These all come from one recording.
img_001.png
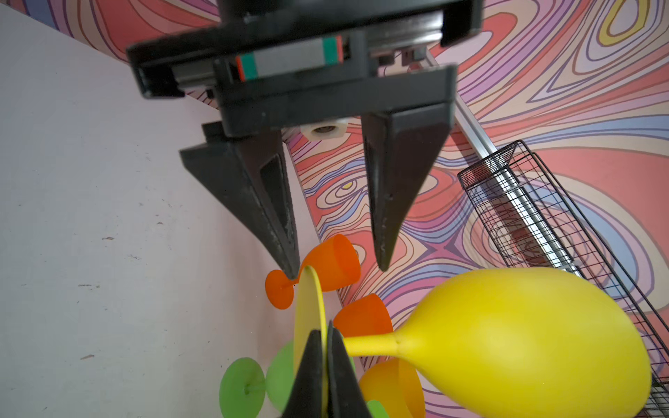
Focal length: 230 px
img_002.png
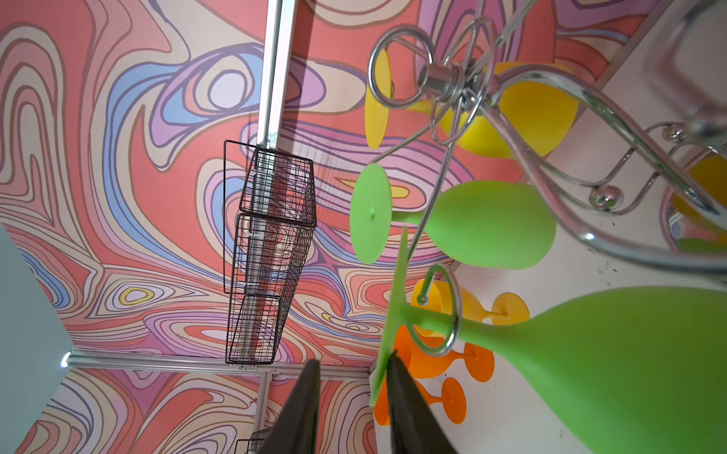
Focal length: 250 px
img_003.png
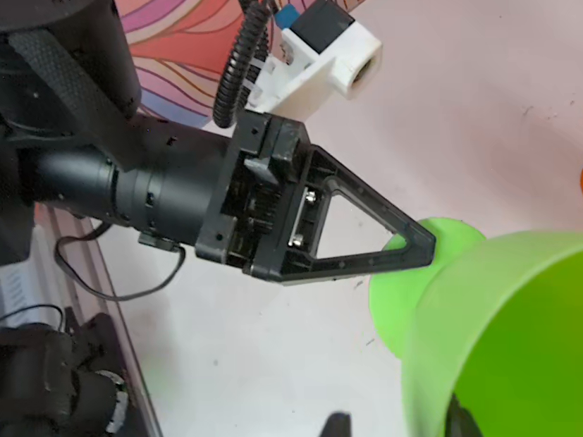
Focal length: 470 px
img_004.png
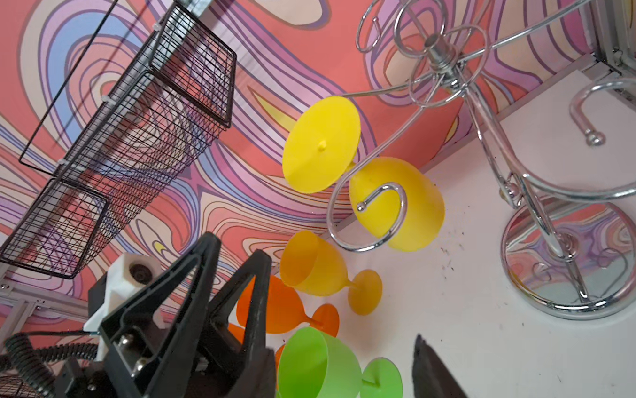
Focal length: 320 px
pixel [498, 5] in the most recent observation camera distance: 43.1 centimeters
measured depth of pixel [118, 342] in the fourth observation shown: 18.0 centimeters
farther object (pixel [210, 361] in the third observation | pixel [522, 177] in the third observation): Pixel [210, 361] in the third observation
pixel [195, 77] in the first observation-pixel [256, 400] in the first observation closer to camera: Pixel [195, 77] in the first observation
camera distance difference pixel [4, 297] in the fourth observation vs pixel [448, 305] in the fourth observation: 31.8 centimeters
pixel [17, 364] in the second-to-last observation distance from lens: 44.7 centimeters
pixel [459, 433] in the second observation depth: 49.8 centimeters
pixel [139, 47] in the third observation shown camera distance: 65.8 centimeters
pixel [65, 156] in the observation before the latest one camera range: 24.1 centimeters
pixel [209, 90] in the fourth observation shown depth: 50.6 centimeters
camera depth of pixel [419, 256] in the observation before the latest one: 23.5 centimeters
